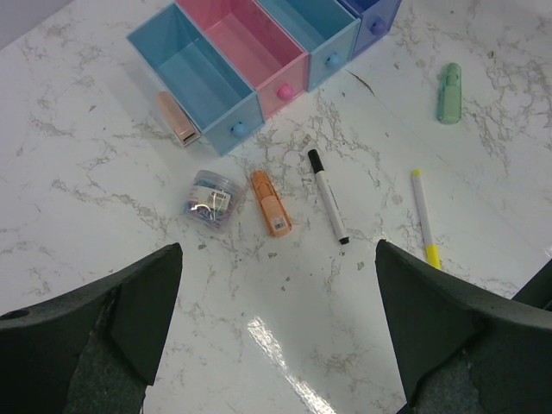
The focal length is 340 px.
Question: The orange eraser at (272, 203) and the pink eraser at (178, 118), which one is more close to the robot fingers?
[A] the pink eraser [B] the orange eraser
Answer: B

Question: left or right of the jaws: the yellow pencil at (425, 218)
[A] right [B] left
Answer: A

Question: Is the green eraser at (448, 93) to the gripper's left or to its right?
[A] left [B] right
Answer: B

Question: Should the TCP slide left or right to align with the black-white pen at (328, 195)?
[A] right [B] left
Answer: A

Question: How far is the green eraser at (448, 93) from me, looking through this camera?
[A] 427 mm [B] 208 mm [C] 102 mm
Answer: A

Question: How far must the end effector move forward until its tips are level with the light blue bin at (194, 78)?
[A] 201 mm [B] 116 mm [C] 348 mm
Answer: C

Question: L/R offset to the light blue bin at (194, 78) from the tips?
[A] left by 115 mm [B] right by 115 mm
Answer: A

Question: For the next grasp on the plastic jar at (211, 198), shift left or shift right?
[A] left [B] right
Answer: A

